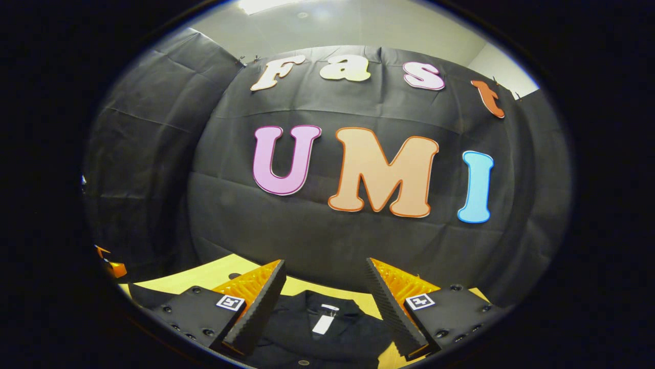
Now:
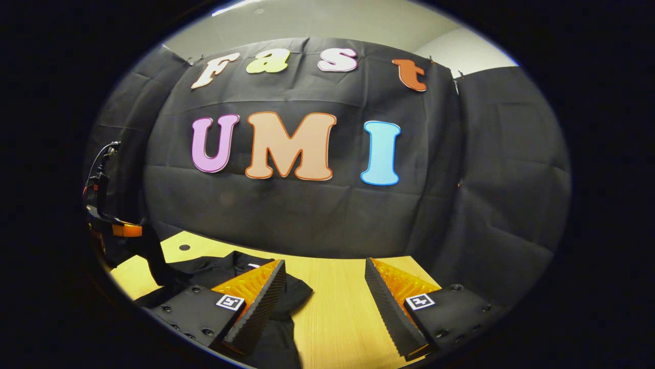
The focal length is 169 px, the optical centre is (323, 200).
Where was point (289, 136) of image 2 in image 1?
[388, 162]
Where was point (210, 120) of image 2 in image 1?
[279, 129]
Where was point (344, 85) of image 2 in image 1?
[439, 106]
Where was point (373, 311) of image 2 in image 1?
hidden
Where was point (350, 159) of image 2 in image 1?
[449, 194]
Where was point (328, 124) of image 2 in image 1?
[430, 151]
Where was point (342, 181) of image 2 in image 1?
[437, 219]
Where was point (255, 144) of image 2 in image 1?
[344, 168]
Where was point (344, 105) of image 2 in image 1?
[444, 130]
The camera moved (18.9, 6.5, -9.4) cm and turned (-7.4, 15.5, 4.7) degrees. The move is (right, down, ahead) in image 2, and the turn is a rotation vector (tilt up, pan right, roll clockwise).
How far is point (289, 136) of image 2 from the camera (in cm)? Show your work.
Match in image 1: (388, 162)
Lens distortion: too large to triangulate
Estimated depth: about 62.0 cm
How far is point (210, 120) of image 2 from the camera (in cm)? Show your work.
Match in image 1: (279, 129)
Lens distortion: too large to triangulate
Estimated depth: about 57.3 cm
